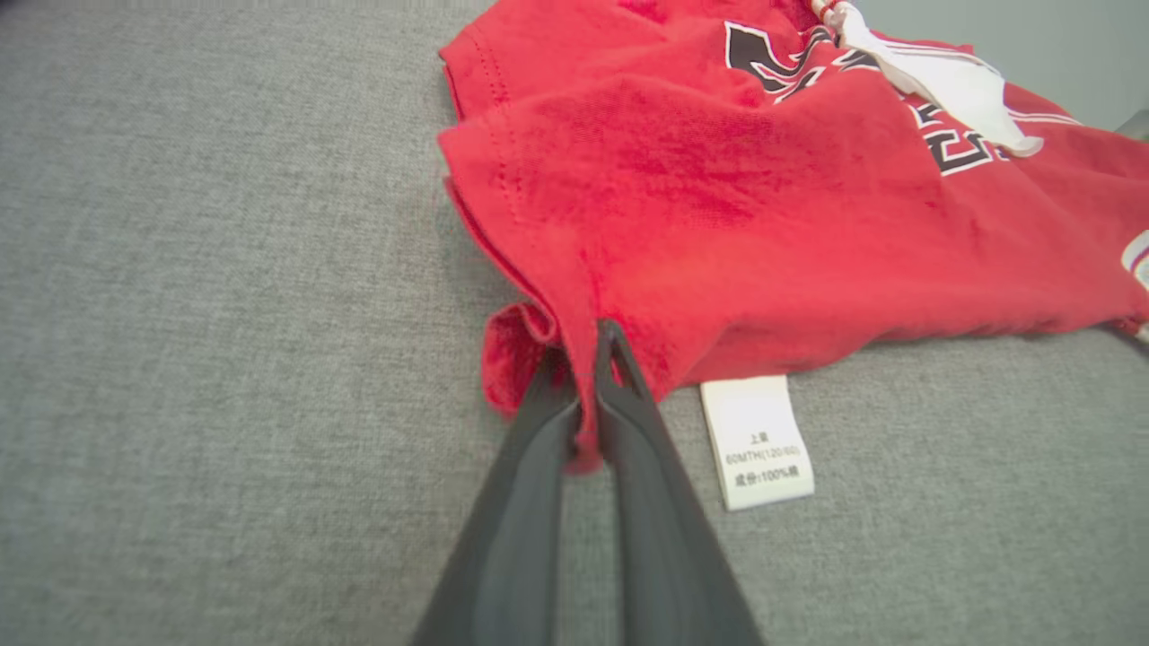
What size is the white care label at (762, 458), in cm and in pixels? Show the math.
Physical size ~ 3.1 cm
Endpoints: (744, 378), (772, 502)
Size in pixels = sqrt((772 - 744)**2 + (502 - 378)**2) = 127 px
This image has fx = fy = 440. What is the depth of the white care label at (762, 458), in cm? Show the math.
Distance from the camera = focal length * physical size / size in pixels = 440 * 3.1 / 127 = 10.7 cm
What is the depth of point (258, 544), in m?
0.078
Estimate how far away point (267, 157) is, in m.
0.116
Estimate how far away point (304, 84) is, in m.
0.133
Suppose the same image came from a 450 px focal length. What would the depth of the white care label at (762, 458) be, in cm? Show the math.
Distance from the camera = focal length * physical size / size in pixels = 450 * 3.1 / 127 = 11.0 cm
